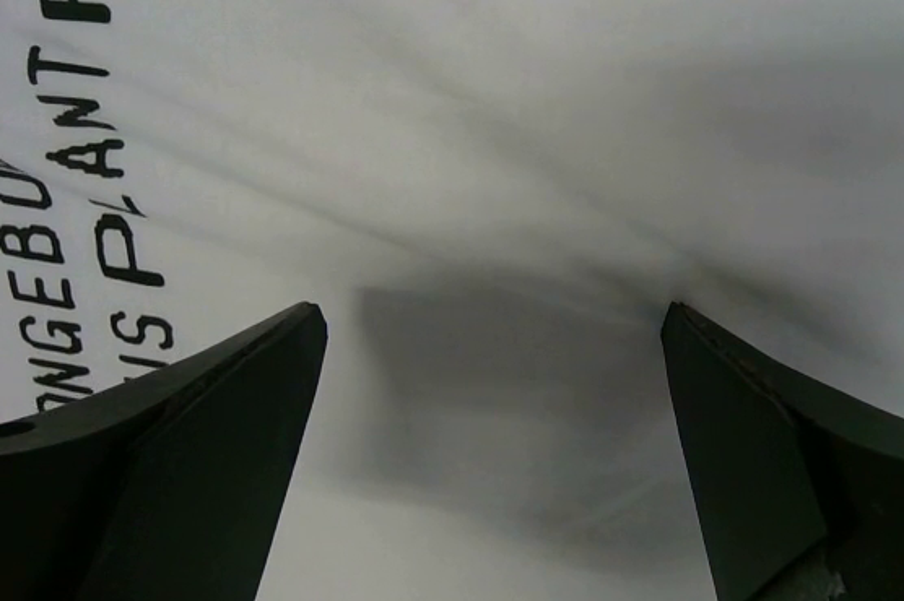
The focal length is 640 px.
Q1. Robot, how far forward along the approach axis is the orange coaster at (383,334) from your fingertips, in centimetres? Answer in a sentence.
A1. This photo doesn't show any orange coaster.

Q2. Distance of the lettering at (90,159) from the gripper fingertips, in centimetres? Tell me briefly.
A2. Close to 11.5 cm.

